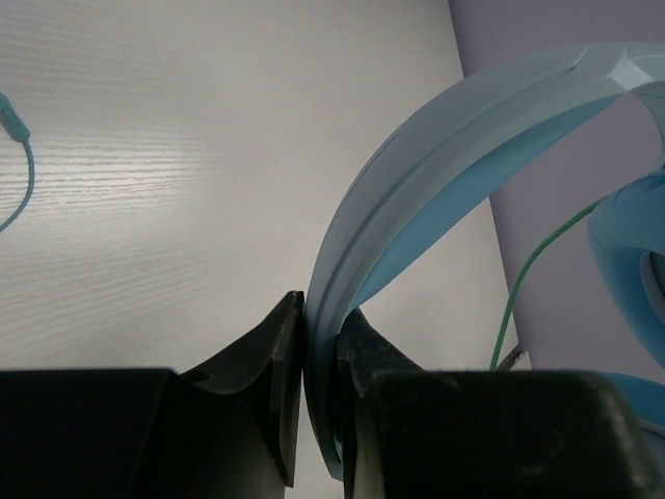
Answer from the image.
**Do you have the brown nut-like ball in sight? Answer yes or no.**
No.

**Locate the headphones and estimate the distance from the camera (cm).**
(447, 156), 9.0 centimeters

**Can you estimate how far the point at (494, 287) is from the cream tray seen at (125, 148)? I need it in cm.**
Not in the image.

